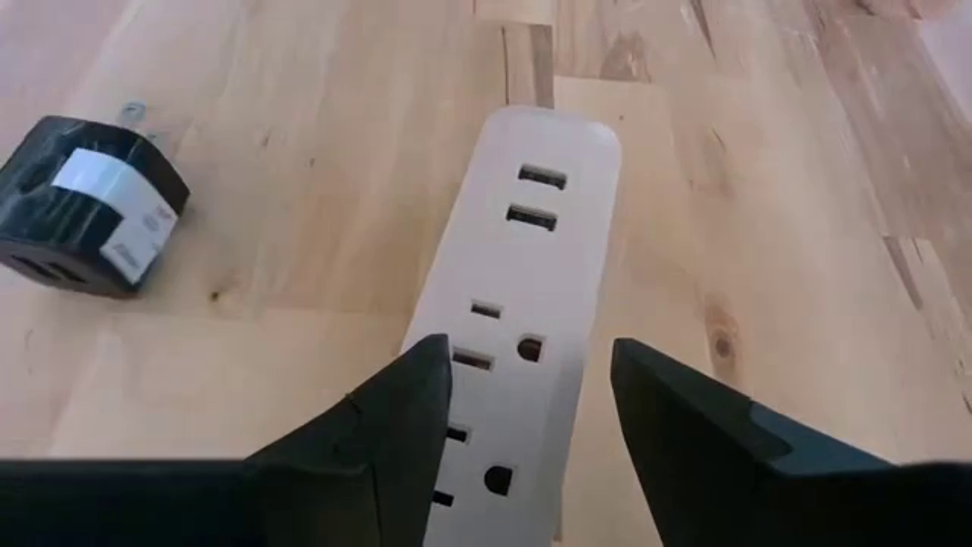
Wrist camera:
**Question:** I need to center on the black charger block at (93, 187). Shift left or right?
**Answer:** left

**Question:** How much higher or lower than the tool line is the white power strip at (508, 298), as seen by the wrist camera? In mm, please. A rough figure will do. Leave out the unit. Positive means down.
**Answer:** -11

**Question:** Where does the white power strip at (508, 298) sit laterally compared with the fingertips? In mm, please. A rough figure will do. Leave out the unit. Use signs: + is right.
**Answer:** -6

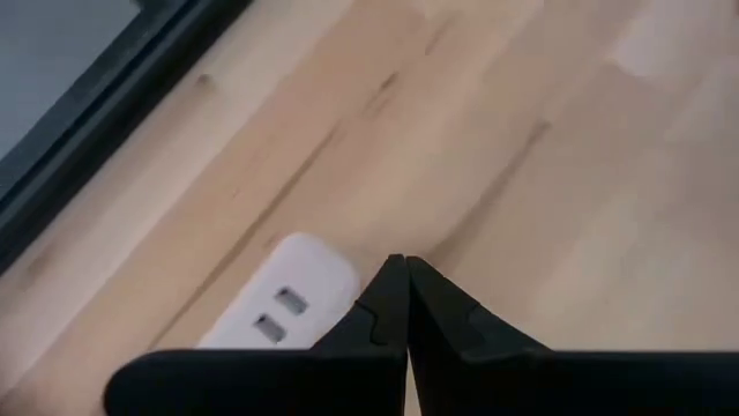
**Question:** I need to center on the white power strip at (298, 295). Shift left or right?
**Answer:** left

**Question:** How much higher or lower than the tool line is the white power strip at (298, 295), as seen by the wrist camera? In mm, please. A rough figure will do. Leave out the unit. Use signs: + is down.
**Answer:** 47

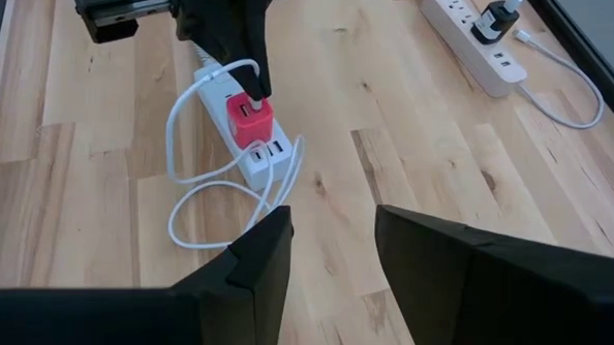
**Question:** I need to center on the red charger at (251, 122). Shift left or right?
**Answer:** left

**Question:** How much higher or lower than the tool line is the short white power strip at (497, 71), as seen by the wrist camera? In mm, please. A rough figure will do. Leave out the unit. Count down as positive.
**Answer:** -16

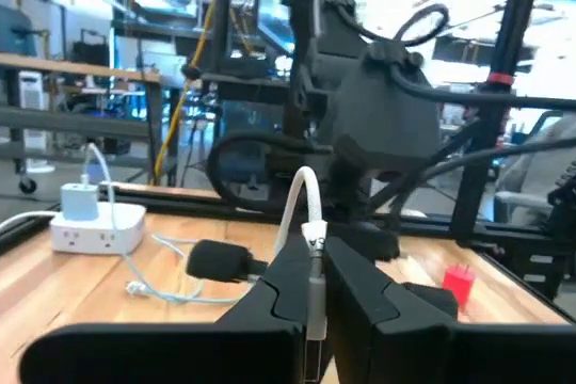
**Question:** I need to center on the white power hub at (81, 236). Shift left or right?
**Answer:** left

